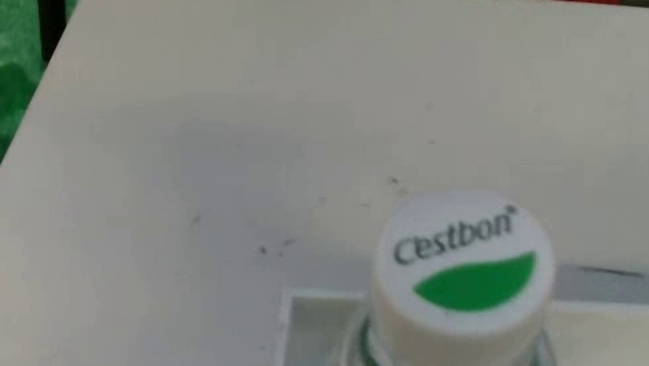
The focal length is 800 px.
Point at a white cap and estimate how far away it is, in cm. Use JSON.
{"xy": [466, 262], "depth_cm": 13.8}
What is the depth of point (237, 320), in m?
0.354
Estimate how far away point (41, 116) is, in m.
0.419
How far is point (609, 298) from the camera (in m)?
0.348
